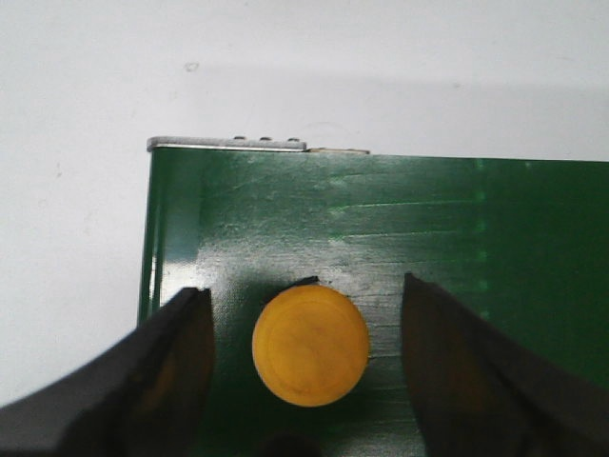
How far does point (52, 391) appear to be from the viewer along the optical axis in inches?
2.81

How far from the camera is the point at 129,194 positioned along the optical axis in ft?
0.964

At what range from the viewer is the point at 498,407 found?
77 mm

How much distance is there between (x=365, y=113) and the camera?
1.022 ft

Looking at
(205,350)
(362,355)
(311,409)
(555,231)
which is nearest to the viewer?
(205,350)

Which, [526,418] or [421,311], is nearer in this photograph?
[526,418]

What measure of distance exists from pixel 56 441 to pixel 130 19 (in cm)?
30.9

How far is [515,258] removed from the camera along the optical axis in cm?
23.5

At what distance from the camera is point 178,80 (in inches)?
12.10

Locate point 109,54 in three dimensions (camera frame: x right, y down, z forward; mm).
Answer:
(-128, -100, 308)

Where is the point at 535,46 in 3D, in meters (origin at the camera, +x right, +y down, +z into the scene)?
(0.161, -0.113, 0.329)

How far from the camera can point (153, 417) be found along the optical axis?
82 mm

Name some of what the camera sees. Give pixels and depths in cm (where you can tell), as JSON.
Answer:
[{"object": "green belt", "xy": [457, 248], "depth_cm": 23.4}, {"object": "yellow button", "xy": [310, 346]}]

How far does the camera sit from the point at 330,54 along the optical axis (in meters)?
0.318

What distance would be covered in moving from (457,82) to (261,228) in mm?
182

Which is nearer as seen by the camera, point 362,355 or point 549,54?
point 362,355

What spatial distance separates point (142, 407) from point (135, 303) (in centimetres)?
22.1

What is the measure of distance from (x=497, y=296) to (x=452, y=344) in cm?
15.1
